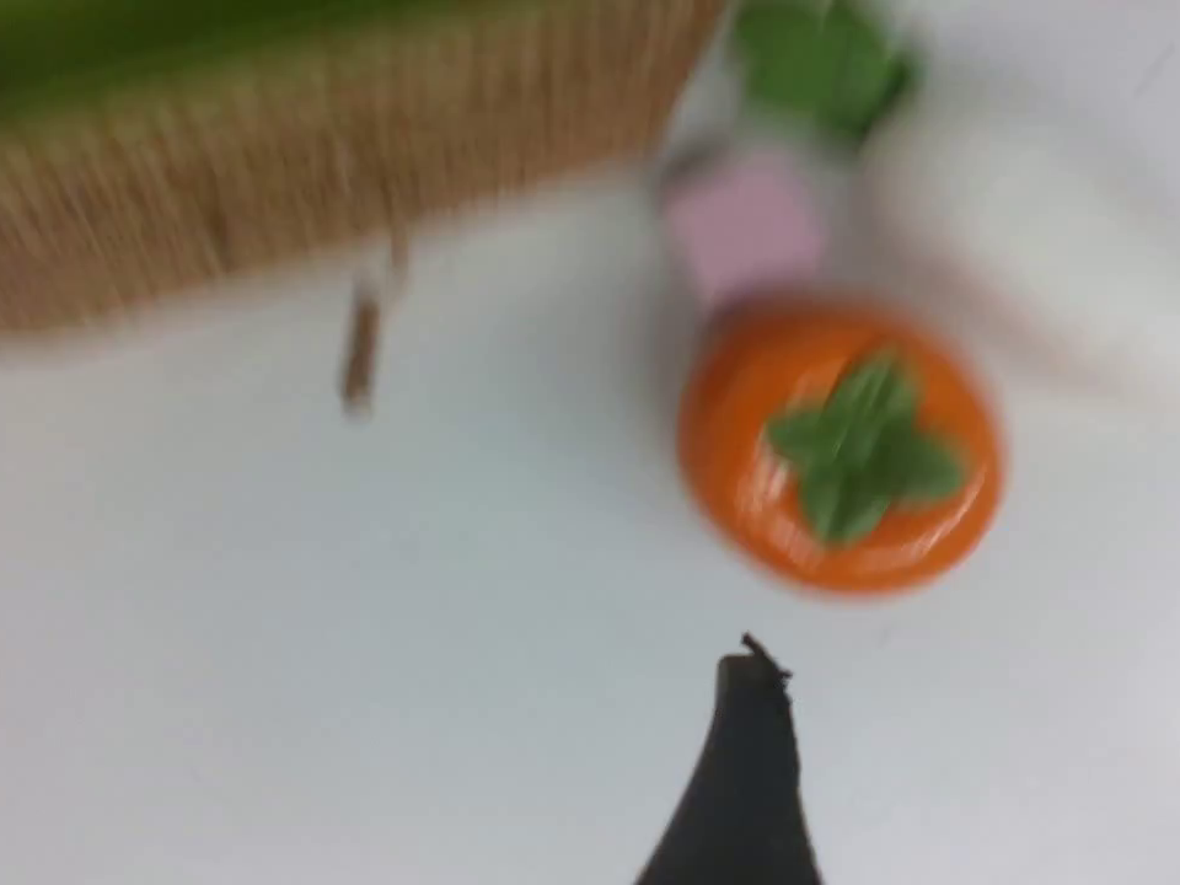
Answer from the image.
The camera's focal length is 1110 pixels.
camera range to the persimmon (cm): 26
grip width for the persimmon (cm): 8
